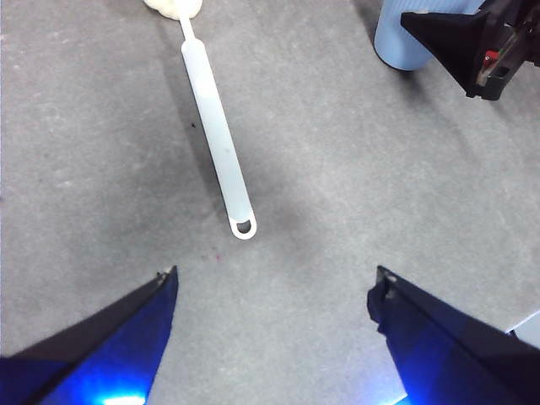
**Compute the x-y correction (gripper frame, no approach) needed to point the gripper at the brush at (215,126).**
To center the brush at (215,126) on the tool axis, the gripper moves 4.7 cm to the left and 2.3 cm up.

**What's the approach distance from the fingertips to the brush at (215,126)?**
Along the tool axis, the brush at (215,126) sits beyond the tool tip by 18.4 cm.

